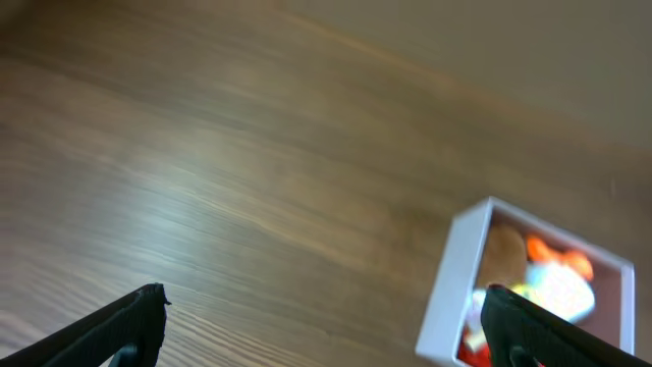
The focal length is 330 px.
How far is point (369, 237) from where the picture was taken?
1.486ft

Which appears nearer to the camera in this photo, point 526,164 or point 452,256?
point 452,256

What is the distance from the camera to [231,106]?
1.647ft

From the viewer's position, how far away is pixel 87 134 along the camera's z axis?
450mm

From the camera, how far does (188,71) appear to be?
516mm

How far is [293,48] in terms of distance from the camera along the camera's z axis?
567mm

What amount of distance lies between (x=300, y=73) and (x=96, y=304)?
42.4cm

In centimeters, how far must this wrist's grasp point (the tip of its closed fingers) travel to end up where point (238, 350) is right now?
33.5

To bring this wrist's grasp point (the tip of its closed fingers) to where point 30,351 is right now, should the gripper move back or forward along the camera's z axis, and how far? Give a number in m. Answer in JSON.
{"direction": "back", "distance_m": 0.036}

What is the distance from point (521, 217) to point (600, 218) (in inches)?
9.16

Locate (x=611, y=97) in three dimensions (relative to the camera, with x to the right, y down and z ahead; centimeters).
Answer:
(46.0, -14.0, 52.7)

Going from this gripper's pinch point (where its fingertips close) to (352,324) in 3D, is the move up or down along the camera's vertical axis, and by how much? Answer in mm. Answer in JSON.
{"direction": "down", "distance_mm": 139}

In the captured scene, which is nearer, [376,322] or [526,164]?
[376,322]

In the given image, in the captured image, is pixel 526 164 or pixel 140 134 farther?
pixel 526 164

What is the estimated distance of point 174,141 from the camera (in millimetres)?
466

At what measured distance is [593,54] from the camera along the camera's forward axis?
481mm

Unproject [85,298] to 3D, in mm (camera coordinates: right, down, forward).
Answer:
(-275, 130, 373)

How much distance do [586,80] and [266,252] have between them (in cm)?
55.6

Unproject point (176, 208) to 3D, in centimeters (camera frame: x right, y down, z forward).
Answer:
(-19.4, 3.2, 42.8)

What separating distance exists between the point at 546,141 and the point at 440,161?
21.3cm

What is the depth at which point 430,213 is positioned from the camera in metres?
0.48

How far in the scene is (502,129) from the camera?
1.856 ft

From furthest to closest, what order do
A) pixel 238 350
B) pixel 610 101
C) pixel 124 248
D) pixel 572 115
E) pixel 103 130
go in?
1. pixel 572 115
2. pixel 610 101
3. pixel 103 130
4. pixel 124 248
5. pixel 238 350

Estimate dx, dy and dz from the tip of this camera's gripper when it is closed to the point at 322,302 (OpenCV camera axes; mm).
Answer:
(-4, 113, 314)

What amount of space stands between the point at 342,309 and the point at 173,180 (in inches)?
10.94

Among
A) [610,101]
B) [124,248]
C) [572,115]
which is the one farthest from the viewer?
[572,115]

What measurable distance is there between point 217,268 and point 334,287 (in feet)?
0.48
